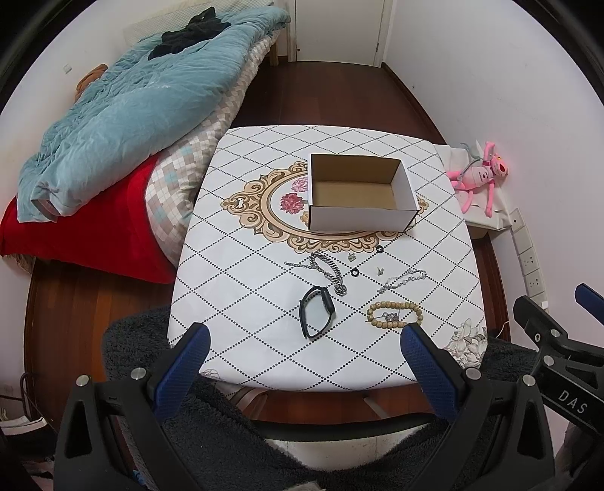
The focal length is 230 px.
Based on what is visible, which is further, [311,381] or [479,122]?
[479,122]

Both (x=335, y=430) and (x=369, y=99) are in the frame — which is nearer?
(x=335, y=430)

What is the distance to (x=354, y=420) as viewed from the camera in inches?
23.95

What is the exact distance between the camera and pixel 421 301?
0.342 meters

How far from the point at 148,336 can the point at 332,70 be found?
225.2 centimetres

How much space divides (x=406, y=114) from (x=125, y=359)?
1.837 metres

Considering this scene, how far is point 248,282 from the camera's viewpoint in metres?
0.354

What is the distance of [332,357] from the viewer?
30.9 cm

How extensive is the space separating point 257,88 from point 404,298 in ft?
5.838

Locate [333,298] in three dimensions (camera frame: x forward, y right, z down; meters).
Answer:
(0.346, 0.045, 0.063)

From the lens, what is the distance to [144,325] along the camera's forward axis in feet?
0.953

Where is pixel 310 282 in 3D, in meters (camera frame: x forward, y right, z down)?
(0.355, 0.009, 0.040)

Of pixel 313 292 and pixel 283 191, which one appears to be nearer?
pixel 313 292

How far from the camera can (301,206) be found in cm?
41.2

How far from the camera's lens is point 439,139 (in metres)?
1.095

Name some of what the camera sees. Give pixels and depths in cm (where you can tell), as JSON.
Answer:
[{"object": "pink plush toy", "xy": [478, 178], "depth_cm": 70.2}, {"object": "thin silver bracelet", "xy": [402, 280]}, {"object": "teal quilt", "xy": [125, 110]}, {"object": "thick silver chain", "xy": [332, 272]}, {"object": "black watch band", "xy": [317, 312]}, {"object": "patterned table", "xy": [242, 272], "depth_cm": 36.0}]

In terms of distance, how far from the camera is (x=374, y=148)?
484 millimetres

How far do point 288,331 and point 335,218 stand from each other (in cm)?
18.6
